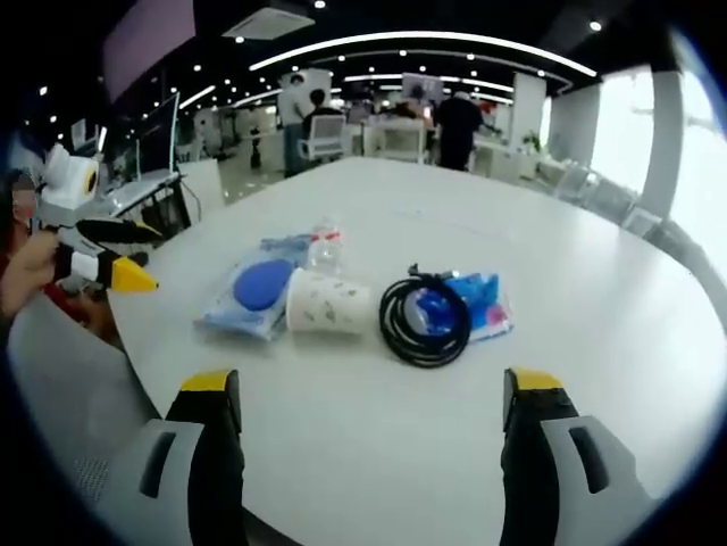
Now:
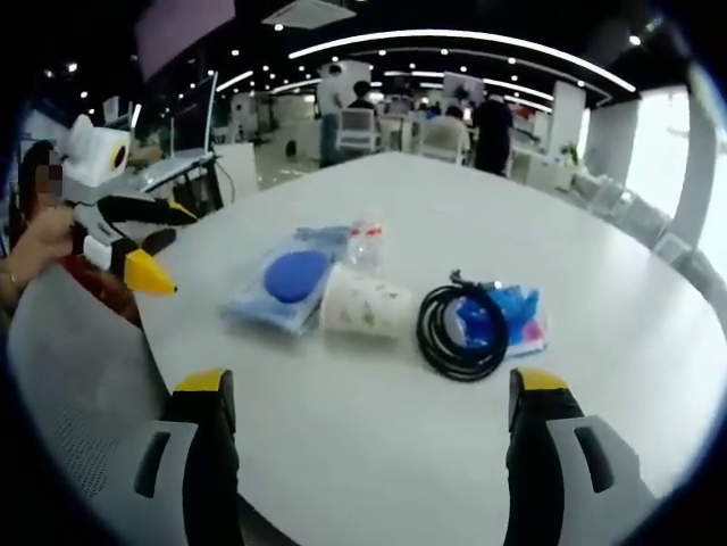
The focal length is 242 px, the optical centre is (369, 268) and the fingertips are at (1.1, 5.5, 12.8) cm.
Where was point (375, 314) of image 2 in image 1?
[336, 311]
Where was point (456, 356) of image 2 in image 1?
[420, 345]
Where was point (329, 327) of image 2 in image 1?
[295, 327]
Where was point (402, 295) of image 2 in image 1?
[361, 291]
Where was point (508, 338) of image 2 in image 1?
[471, 323]
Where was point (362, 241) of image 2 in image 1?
[323, 245]
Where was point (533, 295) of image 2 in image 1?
[492, 279]
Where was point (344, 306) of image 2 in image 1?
[306, 306]
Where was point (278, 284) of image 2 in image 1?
[247, 294]
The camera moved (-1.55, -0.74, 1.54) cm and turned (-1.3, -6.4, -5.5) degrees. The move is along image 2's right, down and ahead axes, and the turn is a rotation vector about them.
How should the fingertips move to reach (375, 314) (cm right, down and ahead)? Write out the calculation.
In image 1: (336, 311)
Lens distortion: too large to triangulate
Estimated depth ≈ 22.0 cm
Right of the camera = (x − centre x) × depth ÷ focal length = (375 − 369) × 22.0 ÷ 242 = 0.5 cm
Down from the camera = (y − centre y) × depth ÷ focal length = (314 − 268) × 22.0 ÷ 242 = 4.2 cm
Offset = (right, down, depth) − fingertips = (0.5, 4.2, 22.0) − (1.1, 5.5, 12.8) = (-0.6, -1.3, 9.2) cm
If I closed now, would that point be between the fingertips? no
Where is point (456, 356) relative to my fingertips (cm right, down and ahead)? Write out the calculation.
In image 1: (420, 345)
Lens distortion: too large to triangulate
Estimated depth ≈ 21.6 cm
Right of the camera ≈ 8.6 cm
Down from the camera ≈ 8.7 cm
Offset = (right, down, depth) − fingertips = (8.6, 8.7, 21.6) − (1.1, 5.5, 12.8) = (7.5, 3.2, 8.8) cm
If I closed now, would that point be between the fingertips? no
